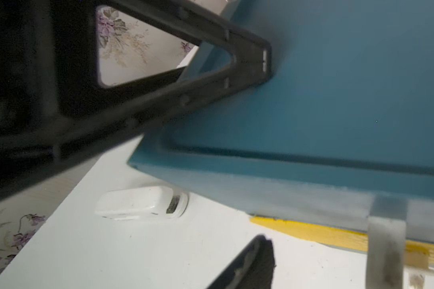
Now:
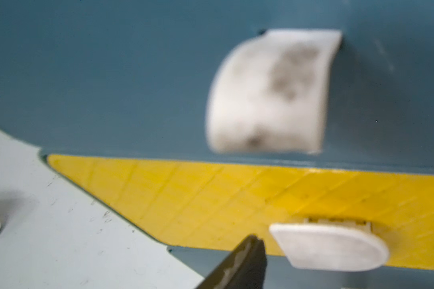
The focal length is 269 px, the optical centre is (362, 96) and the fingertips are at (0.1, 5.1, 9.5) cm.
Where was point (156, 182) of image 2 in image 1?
[303, 227]
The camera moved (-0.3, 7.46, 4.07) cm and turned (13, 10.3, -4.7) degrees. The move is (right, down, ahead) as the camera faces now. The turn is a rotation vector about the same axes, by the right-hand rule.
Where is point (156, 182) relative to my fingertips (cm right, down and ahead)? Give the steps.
In image 1: (303, 227)
Lens distortion: small, but non-square pixels can throw off triangulation
Estimated depth ≈ 8.8 cm
Right of the camera ≈ -6.8 cm
Down from the camera ≈ 2.6 cm
From the fingertips = (right, down, depth) − fingertips = (-6.8, 2.6, 8.8) − (0.1, 5.1, 9.5) = (-6.9, -2.5, -0.7) cm
Is that point where the fingertips would close? no
